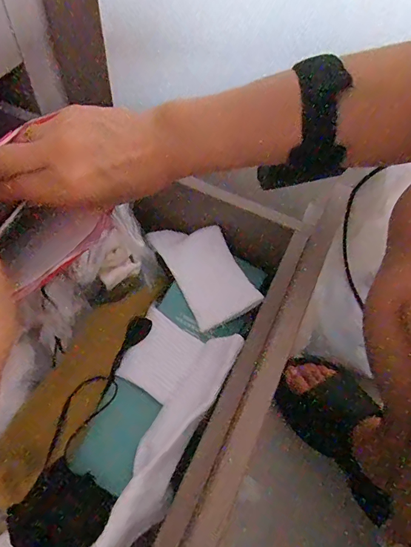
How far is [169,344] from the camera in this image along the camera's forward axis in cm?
38.5

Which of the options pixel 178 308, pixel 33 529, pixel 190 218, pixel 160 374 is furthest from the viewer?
pixel 190 218

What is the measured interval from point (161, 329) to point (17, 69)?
0.341 metres

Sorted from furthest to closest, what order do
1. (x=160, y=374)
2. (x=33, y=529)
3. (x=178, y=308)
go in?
(x=178, y=308), (x=160, y=374), (x=33, y=529)

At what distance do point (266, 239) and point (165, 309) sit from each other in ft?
0.447

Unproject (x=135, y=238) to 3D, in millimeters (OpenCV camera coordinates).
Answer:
(-76, -38, 414)

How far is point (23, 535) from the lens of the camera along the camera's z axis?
29.0 centimetres

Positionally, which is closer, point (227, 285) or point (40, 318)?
point (40, 318)

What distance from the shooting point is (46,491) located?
0.307 meters

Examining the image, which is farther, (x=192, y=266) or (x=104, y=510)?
(x=192, y=266)

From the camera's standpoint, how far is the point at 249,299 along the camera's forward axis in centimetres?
41.5

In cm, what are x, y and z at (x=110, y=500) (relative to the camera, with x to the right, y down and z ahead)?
(-8.0, 19.0, 32.1)

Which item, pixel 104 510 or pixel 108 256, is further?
pixel 108 256

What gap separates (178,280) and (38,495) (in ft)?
0.769

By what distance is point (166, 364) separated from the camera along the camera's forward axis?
14.82 inches

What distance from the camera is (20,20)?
1.329 feet

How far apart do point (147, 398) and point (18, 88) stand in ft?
1.264

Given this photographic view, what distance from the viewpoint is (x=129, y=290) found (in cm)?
40.7

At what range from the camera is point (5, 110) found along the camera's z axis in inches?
18.06

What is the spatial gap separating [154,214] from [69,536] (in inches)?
13.23

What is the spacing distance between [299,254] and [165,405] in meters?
0.211

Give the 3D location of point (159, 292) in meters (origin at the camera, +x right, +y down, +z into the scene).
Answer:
(-0.050, 0.021, 0.412)

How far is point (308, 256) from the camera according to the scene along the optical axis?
1.373 feet
